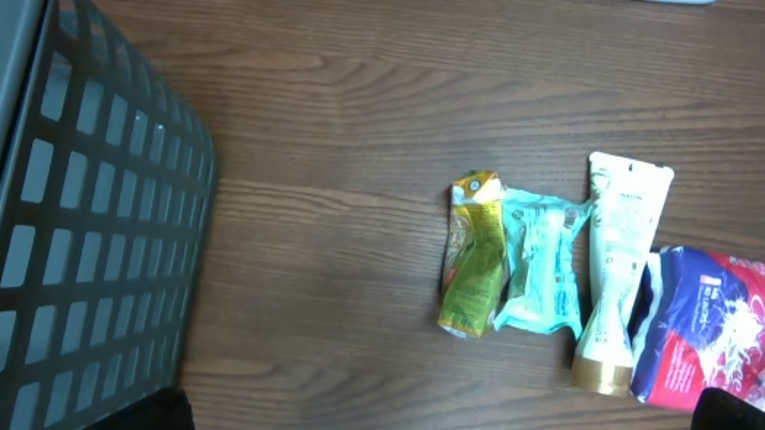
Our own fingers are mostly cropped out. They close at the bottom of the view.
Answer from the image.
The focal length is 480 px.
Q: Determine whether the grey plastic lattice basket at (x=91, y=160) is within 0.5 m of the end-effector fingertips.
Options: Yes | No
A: Yes
